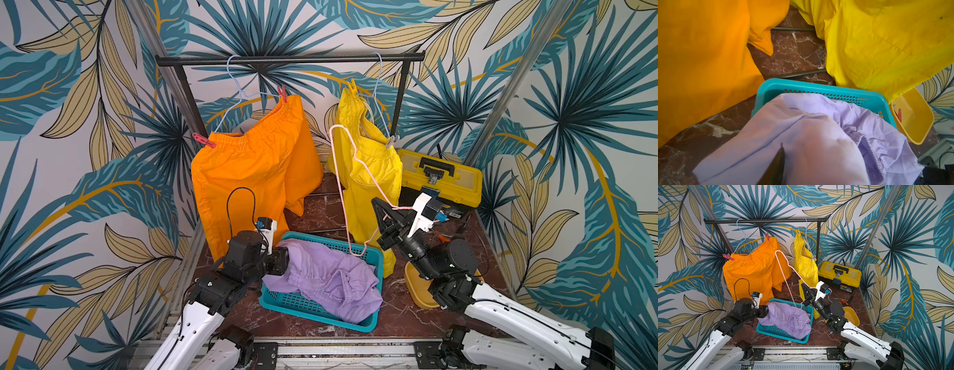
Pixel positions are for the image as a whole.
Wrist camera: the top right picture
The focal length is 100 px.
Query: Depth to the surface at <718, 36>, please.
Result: 202mm.
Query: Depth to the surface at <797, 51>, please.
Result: 393mm.
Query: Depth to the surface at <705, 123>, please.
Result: 231mm.
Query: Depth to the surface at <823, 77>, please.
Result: 394mm.
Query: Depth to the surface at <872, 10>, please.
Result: 266mm.
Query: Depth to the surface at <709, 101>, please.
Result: 229mm.
